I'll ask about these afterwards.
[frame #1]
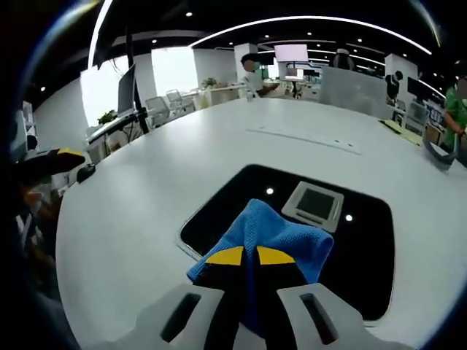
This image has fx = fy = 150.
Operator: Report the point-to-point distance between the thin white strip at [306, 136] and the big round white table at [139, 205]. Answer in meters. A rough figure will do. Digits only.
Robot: 0.36
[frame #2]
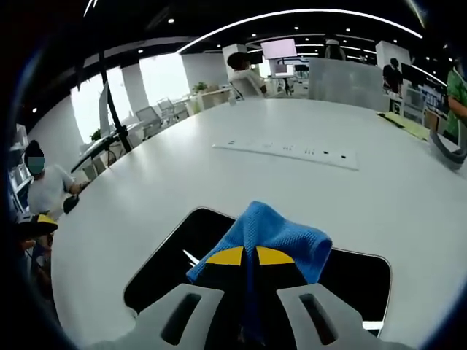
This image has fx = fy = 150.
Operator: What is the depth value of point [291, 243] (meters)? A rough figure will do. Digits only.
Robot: 0.10
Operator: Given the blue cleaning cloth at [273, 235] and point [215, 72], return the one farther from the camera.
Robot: point [215, 72]
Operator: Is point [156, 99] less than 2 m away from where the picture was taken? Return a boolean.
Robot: False
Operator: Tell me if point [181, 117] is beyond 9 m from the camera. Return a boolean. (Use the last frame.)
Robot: False
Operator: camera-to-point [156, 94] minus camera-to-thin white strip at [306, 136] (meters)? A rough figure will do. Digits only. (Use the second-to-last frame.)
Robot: 3.67
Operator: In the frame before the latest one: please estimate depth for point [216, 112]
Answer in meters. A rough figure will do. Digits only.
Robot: 0.63
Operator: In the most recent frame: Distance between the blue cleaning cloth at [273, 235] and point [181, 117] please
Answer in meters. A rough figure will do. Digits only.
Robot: 4.57
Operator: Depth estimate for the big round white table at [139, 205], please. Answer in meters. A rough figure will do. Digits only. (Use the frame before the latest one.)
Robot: 0.19
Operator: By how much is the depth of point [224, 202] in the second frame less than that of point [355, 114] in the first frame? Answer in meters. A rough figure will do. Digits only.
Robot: 0.35
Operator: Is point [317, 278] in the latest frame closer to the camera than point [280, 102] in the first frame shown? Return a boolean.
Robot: True
